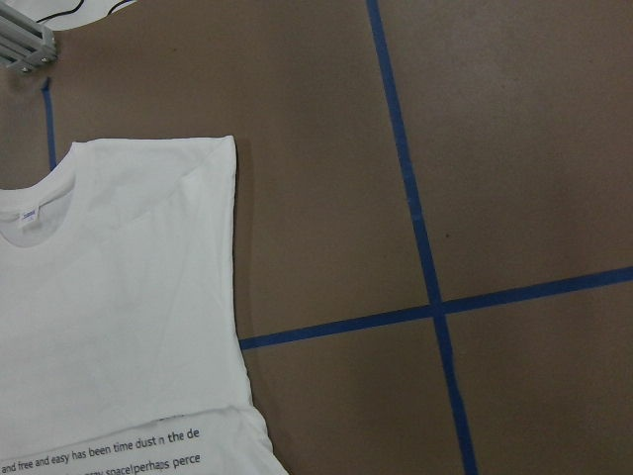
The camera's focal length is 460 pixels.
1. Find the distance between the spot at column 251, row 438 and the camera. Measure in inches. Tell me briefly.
15.9 inches.
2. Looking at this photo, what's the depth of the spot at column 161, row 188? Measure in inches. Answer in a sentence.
I'd estimate 18.9 inches.
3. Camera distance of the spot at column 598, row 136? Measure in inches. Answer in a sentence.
I'd say 13.8 inches.
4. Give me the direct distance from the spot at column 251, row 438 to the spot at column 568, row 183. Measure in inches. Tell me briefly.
~13.3 inches
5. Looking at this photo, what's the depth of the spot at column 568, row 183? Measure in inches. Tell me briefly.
Roughly 13.9 inches.
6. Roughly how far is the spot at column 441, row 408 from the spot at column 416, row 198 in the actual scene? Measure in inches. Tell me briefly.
Just about 6.8 inches.
